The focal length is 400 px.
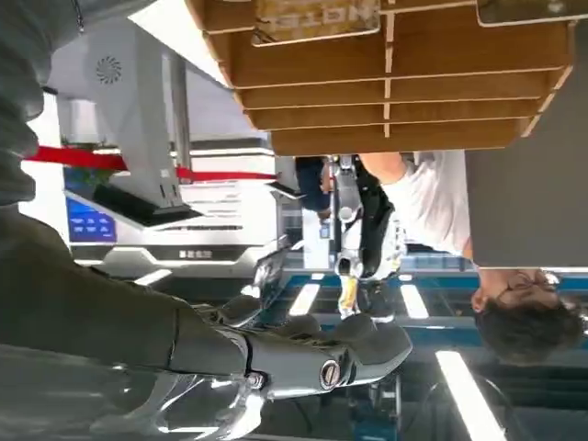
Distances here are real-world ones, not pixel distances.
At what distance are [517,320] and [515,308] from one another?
0.025 meters

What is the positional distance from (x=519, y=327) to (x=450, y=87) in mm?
742

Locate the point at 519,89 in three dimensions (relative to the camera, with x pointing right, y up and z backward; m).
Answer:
(0.139, 0.081, -0.240)

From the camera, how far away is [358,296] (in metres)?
2.277

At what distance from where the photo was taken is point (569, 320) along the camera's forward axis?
2.578 feet

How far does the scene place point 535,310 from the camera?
2.655 ft

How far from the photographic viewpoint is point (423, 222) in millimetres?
1010

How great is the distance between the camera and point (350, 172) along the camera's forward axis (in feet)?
6.575

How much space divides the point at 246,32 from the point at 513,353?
84.9 cm

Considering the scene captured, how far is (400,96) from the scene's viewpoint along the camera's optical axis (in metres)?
0.252

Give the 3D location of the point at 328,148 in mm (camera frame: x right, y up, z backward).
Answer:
(27, 57, -313)

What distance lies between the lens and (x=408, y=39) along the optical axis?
23.1cm

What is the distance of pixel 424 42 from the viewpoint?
229 mm

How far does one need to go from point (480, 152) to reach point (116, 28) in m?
1.344

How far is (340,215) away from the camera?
6.549 ft

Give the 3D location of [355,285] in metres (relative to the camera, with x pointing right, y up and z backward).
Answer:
(0.342, -0.362, -2.209)
